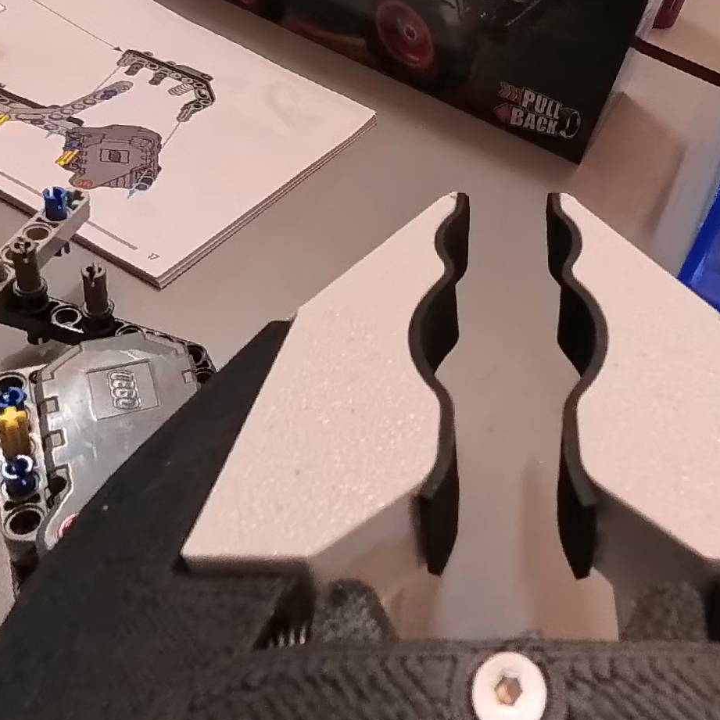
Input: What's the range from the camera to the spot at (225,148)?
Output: 25.7 cm.
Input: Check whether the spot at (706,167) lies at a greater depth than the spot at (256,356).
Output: Yes.
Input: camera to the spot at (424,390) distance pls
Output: 8.4 cm.
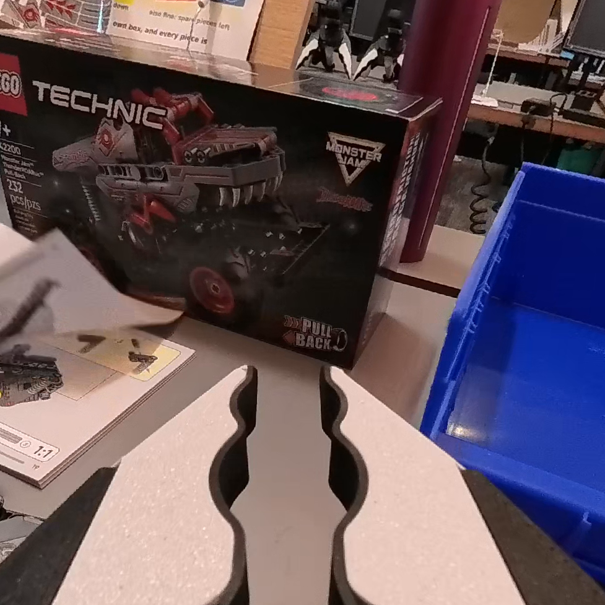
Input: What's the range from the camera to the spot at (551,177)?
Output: 39.5 cm.
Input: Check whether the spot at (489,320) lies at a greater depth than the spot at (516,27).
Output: No.
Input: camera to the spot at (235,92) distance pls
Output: 28.0 cm.
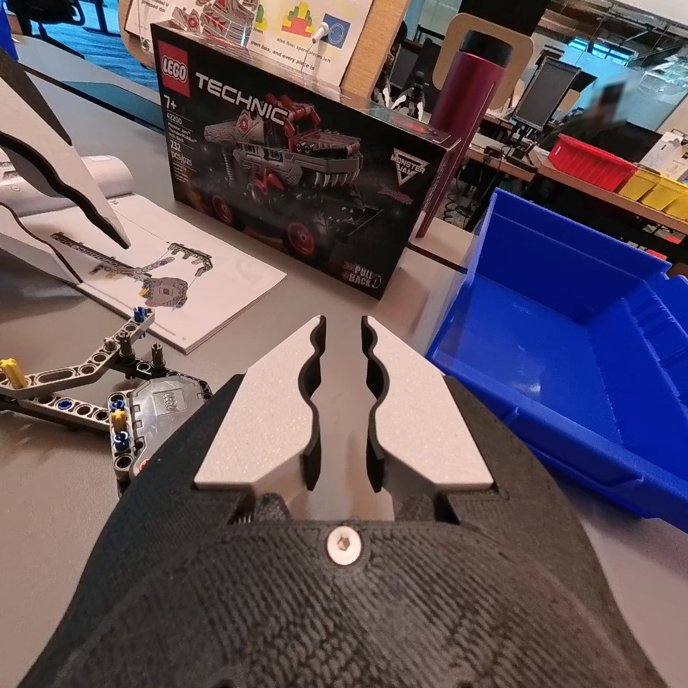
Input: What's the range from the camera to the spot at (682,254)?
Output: 134.8 cm.
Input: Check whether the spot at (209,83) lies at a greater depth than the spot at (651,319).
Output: No.
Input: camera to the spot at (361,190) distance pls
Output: 24.4 cm.
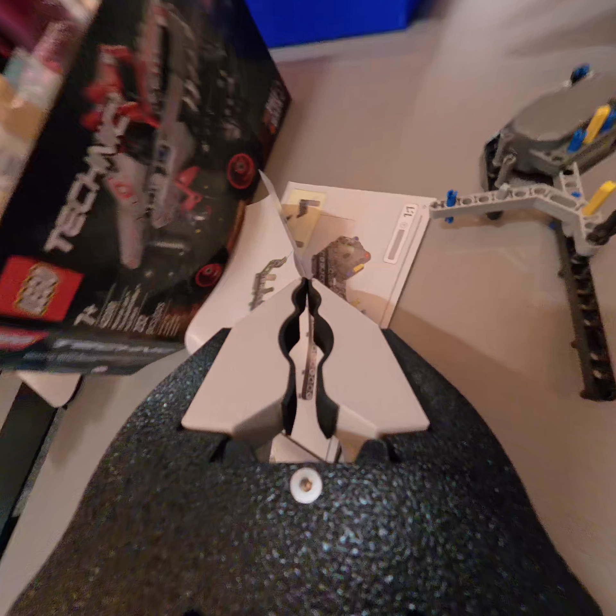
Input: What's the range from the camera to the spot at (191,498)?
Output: 4.8 cm.
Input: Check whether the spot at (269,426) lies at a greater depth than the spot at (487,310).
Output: No.
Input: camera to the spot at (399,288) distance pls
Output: 17.9 cm.
